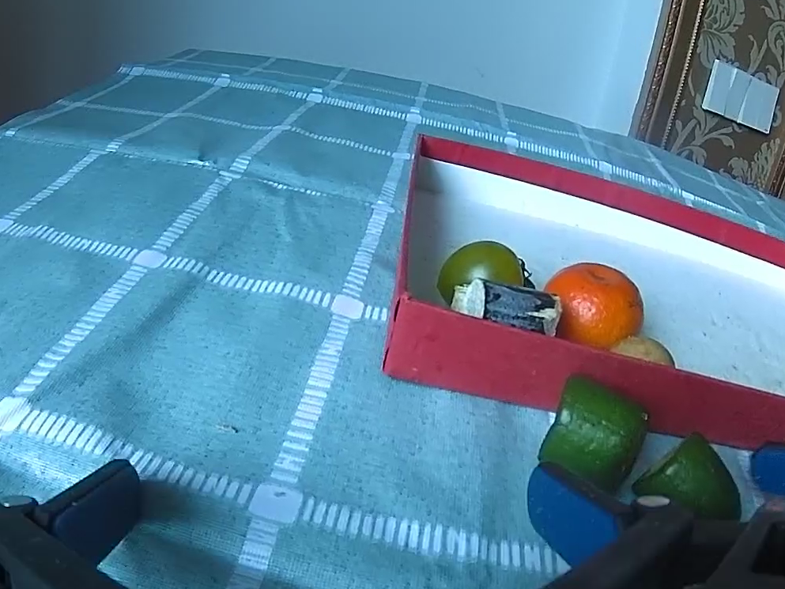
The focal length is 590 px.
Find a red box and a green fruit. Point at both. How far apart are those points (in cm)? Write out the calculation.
Red box: at (714, 281), depth ≈ 32.0 cm
Green fruit: at (485, 258), depth ≈ 22.6 cm
Gap in the image plane ≈ 18.3 cm
Depth gap = 32.0 - 22.6 = 9.4 cm
Total distance = √(gap in the image plane² + depth gap²) = √(18.3² + 9.4²) = 20.6 cm
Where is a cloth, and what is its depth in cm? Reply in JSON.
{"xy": [156, 269], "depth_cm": 24.6}
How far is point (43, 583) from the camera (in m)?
0.068
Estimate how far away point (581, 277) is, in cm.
22.2
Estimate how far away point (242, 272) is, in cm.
25.4
